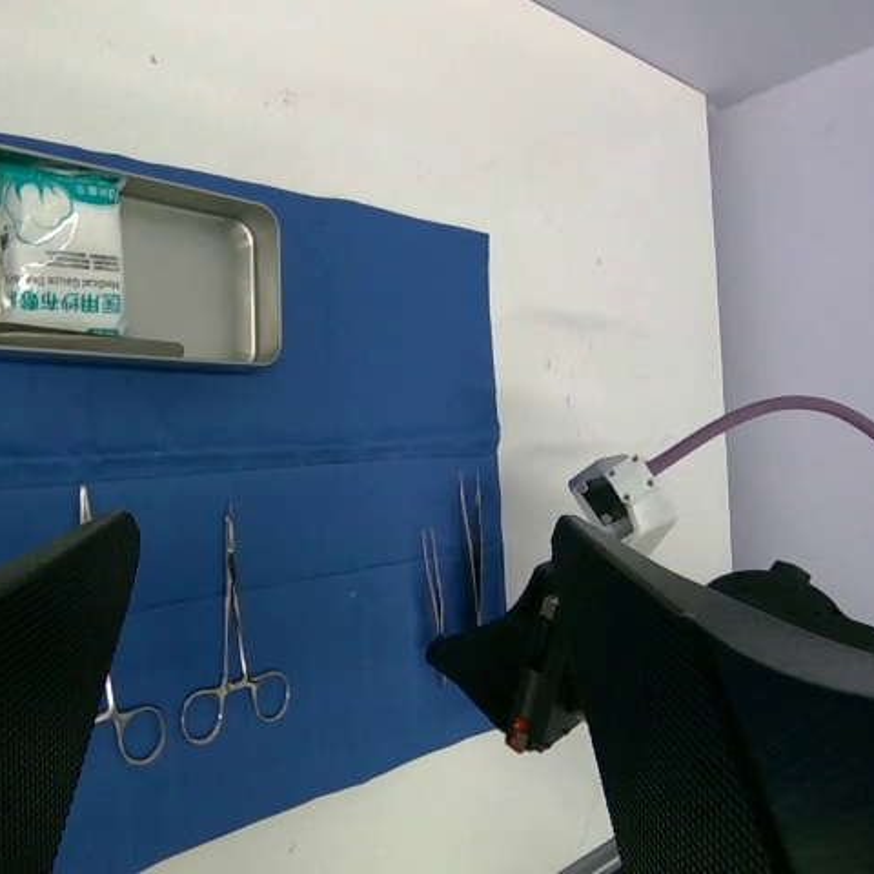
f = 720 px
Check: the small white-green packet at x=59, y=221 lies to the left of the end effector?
Yep.
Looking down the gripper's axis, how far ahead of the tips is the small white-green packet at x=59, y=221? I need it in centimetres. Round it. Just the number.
19
